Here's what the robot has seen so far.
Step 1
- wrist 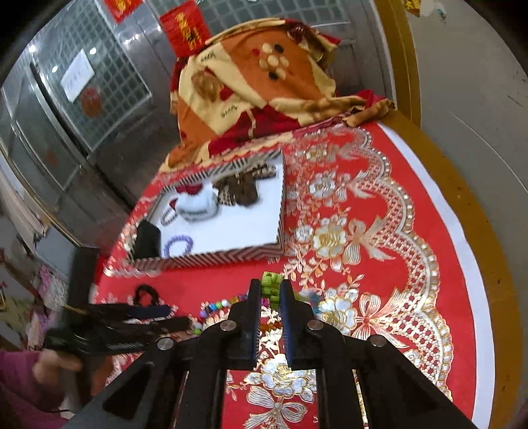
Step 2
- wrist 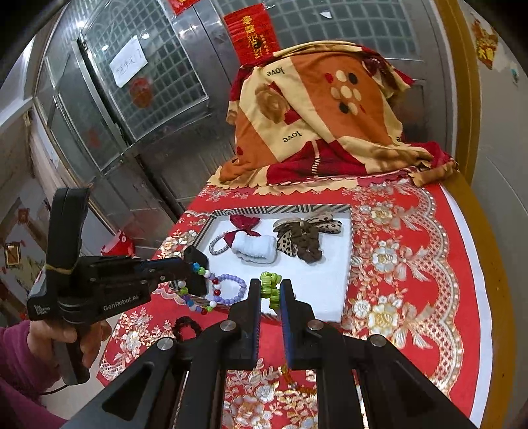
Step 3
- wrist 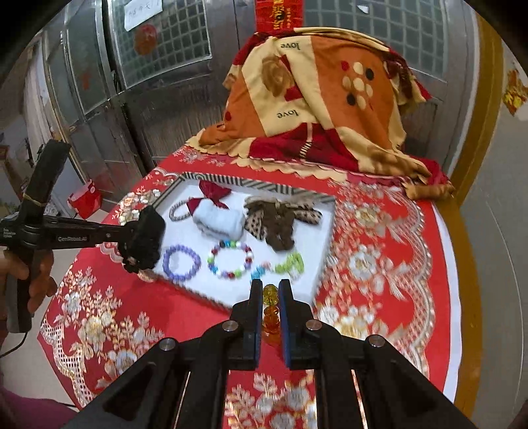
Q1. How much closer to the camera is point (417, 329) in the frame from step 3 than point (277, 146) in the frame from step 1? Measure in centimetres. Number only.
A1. 26.6

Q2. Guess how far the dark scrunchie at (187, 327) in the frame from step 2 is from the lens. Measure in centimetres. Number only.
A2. 33.5

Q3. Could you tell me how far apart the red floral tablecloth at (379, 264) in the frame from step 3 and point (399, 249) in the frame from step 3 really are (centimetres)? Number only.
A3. 5.4

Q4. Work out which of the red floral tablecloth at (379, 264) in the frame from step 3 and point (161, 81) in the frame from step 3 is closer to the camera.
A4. red floral tablecloth at (379, 264) in the frame from step 3

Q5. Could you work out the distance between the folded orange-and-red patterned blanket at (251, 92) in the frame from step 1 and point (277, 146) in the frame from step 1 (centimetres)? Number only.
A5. 21.0

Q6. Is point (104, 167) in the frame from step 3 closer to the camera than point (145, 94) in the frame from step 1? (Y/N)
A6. N.

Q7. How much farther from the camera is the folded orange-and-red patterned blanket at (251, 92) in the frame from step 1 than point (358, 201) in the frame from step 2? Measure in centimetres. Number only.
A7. 7.9

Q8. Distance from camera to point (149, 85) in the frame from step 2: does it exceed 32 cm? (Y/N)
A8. Y.

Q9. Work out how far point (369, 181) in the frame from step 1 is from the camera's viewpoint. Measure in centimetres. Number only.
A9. 29.7

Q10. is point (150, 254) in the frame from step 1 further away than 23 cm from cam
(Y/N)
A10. Y.

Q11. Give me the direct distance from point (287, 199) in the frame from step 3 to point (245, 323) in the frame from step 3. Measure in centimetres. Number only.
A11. 27.6

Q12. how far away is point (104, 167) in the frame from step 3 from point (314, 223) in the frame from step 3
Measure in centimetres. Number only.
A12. 200.6

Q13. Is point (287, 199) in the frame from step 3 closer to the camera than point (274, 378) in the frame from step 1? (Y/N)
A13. N.

